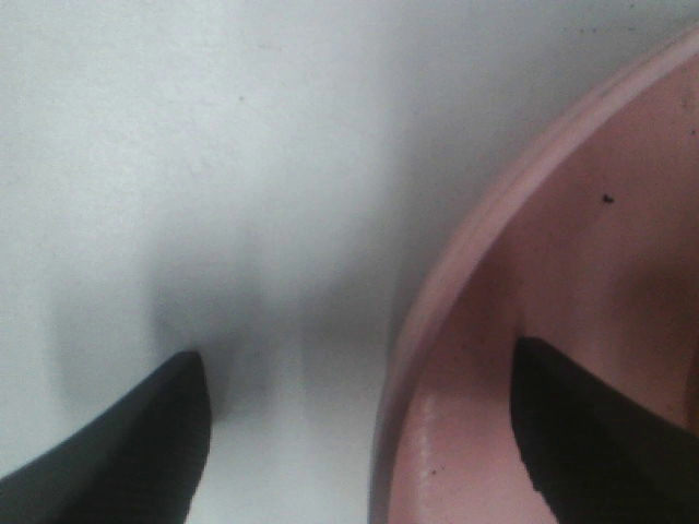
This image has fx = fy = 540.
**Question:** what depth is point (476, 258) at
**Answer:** 11.3 centimeters.

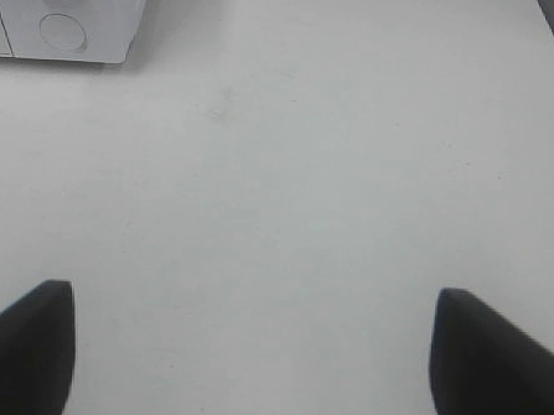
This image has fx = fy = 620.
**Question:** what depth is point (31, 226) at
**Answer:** 42.5 centimeters.

